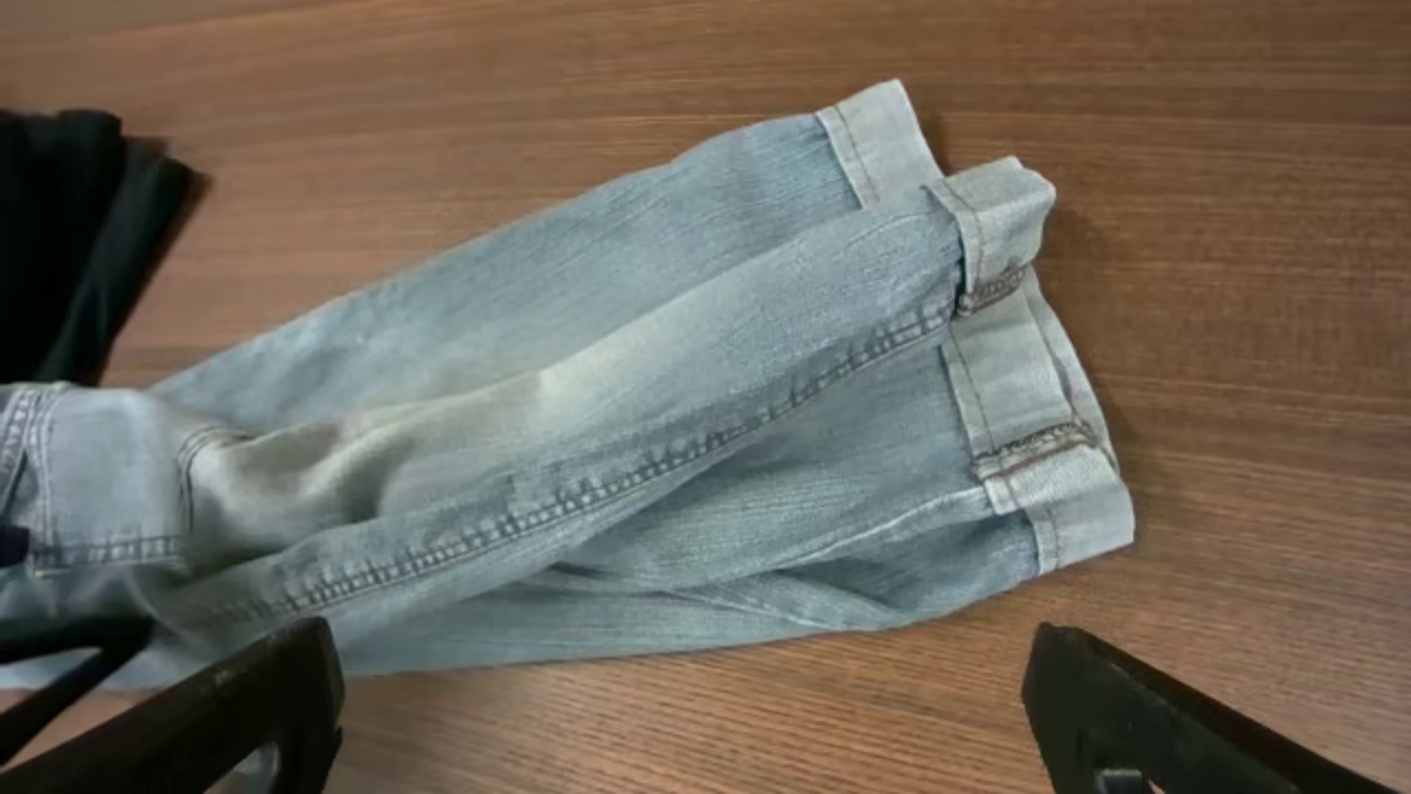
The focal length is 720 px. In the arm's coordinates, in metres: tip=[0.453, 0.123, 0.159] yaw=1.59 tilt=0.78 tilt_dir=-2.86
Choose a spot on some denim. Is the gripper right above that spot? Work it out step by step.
Denim: at (702, 422)
Spot straight below the gripper: (820, 640)
Error right in the picture ≈ -0.035 m
Error up in the picture ≈ 0.073 m
Picture right, in the arm's axes = (cos(yaw), sin(yaw)) = (cos(1.59), sin(1.59)) = (-0.019, 1.000)
Picture up, in the arm's axes = (-sin(yaw), cos(yaw)) = (-1.000, -0.019)
Move = error right × picture right + error up × picture up = -0.035 × (-0.019, 1.000) + 0.073 × (-1.000, -0.019) = (-0.072, -0.036) m
Target = tip + move = (0.453, 0.123) + (-0.072, -0.036) = (0.381, 0.087) m
Length of the move = √((-0.072)² + (-0.036)²) = 0.080 m
Lined up (within 0.02 m)? 0.080 ≥ 0.02, so no
